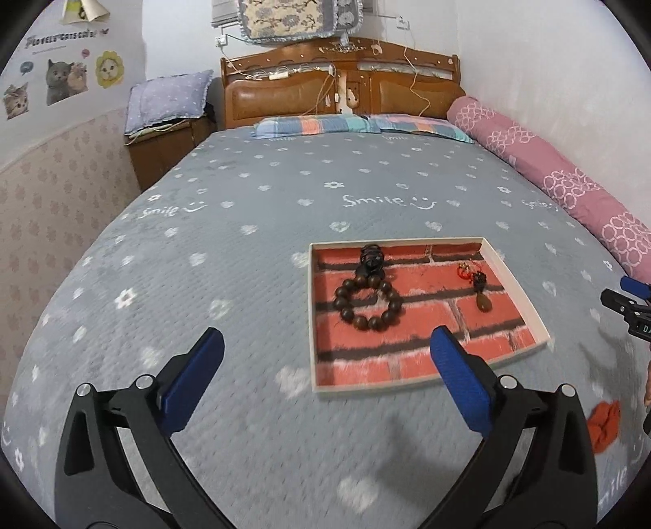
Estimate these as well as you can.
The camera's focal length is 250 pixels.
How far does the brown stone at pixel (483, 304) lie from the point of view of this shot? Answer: 32.5 cm.
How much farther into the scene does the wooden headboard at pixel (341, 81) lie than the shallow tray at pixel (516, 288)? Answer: 108.5 cm.
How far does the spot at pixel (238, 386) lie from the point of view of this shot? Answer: 25.5 cm.
